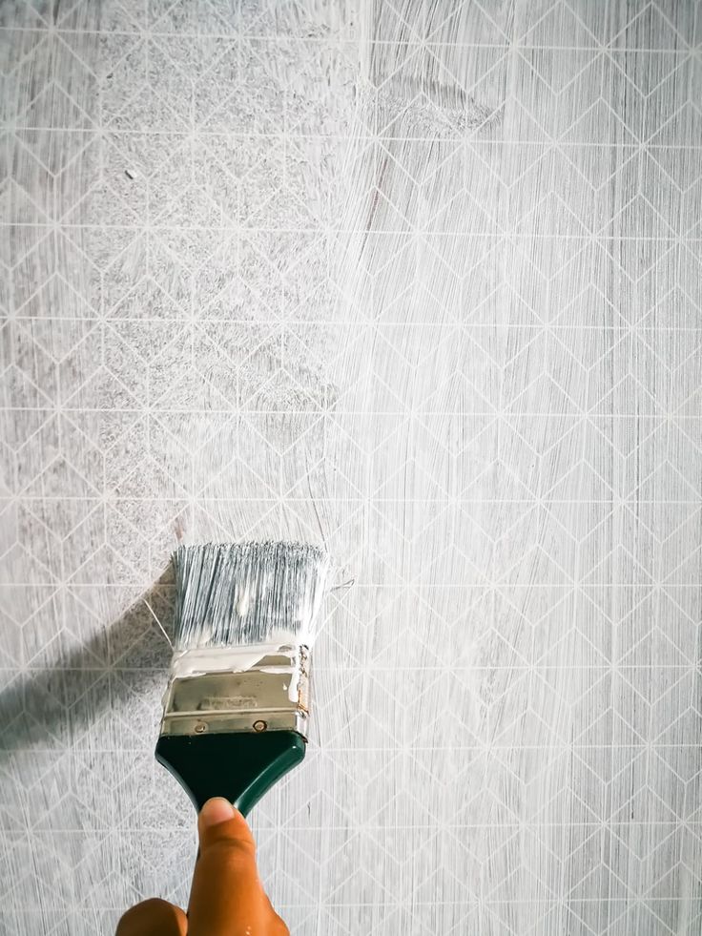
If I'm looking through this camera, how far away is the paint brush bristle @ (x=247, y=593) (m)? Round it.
Approximately 0.43 meters.
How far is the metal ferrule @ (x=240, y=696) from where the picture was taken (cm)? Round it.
Approximately 41 centimeters.
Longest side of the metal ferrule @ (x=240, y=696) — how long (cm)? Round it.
Approximately 5 centimeters.
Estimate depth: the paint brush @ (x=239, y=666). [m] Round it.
Approximately 0.42 meters.
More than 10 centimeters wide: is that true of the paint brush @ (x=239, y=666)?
No.
